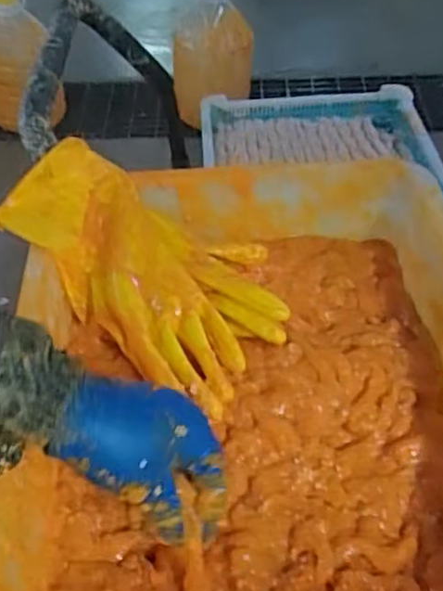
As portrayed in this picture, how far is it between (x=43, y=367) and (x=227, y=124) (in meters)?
1.338

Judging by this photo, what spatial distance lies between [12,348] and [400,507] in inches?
14.05

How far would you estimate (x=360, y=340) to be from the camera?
0.650 metres

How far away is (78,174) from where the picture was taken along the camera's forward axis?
2.320ft

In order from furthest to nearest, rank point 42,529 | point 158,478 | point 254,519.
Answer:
point 254,519 > point 42,529 > point 158,478

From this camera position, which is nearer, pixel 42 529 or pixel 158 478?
pixel 158 478

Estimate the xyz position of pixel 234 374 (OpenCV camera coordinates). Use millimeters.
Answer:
(12, 73, 624)

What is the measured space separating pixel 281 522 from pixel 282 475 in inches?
1.67

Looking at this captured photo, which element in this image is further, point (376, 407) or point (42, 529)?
point (376, 407)

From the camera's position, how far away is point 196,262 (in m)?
0.691

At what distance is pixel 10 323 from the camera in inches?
14.90

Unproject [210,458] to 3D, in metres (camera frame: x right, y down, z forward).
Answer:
(-0.007, 0.101, 0.415)

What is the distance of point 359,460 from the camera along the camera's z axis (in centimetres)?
58.0

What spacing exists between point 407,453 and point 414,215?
0.268 meters

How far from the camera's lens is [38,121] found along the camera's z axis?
0.868 metres

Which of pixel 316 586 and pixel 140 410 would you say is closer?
pixel 140 410

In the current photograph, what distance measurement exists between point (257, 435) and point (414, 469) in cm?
13.4

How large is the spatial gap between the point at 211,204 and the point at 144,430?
0.424m

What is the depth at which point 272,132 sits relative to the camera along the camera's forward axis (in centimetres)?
164.4

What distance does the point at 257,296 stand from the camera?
2.089 feet

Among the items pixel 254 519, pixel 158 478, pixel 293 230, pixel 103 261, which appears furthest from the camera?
pixel 293 230

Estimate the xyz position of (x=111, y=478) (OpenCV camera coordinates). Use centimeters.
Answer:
(-6.4, 10.6, 38.3)

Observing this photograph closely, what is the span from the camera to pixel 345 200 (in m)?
0.769
